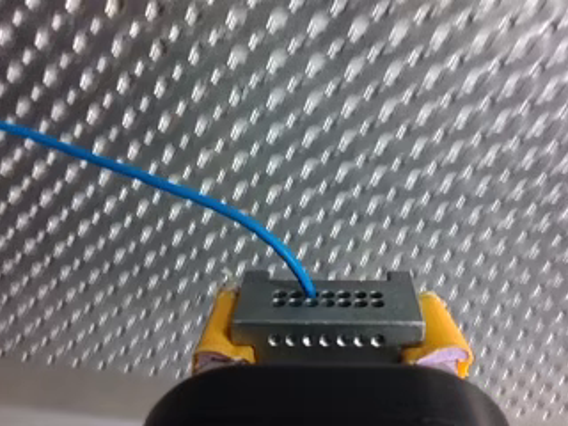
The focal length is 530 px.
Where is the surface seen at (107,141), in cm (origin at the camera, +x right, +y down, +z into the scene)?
(-9.6, -3.9, 30.2)

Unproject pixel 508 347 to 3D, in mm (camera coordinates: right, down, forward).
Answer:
(145, 87, 336)

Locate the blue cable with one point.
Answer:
[119,167]

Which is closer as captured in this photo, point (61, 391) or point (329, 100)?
point (329, 100)

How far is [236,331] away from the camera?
0.364 ft

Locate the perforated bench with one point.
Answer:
(494, 134)

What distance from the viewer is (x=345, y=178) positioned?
11.51 inches

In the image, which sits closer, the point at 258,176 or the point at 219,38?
the point at 219,38

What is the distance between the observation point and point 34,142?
310mm

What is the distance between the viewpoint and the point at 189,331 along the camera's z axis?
36.8 cm

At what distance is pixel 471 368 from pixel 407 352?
0.901 feet

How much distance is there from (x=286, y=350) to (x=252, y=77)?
0.189 meters

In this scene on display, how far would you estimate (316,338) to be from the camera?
0.109m

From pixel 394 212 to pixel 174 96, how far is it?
0.438ft

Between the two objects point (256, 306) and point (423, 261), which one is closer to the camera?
point (256, 306)

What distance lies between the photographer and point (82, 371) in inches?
15.90

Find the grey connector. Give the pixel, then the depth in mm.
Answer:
(325, 318), 109 mm

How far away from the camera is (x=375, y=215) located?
301mm

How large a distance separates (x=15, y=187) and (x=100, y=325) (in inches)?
4.31

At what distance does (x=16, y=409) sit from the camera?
1.440ft
